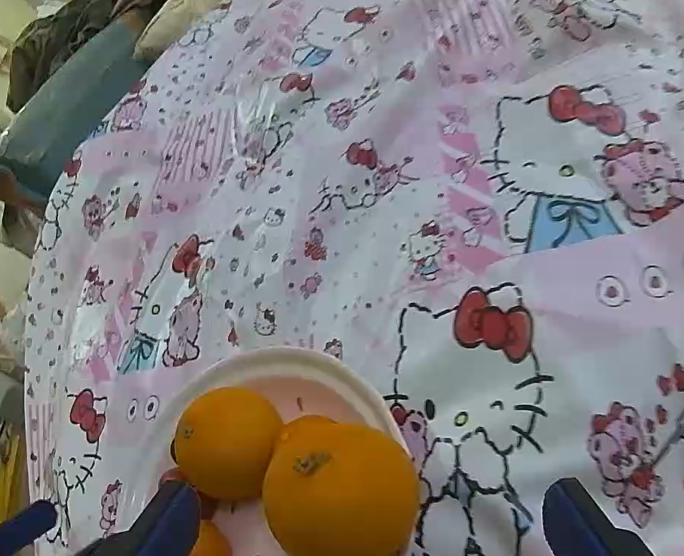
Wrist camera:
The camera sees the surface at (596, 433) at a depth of 159 mm.
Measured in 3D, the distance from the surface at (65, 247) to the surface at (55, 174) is 105 mm.
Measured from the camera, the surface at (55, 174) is 501 mm away.
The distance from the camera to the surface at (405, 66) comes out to 354 mm.
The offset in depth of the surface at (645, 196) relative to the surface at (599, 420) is 38 mm.
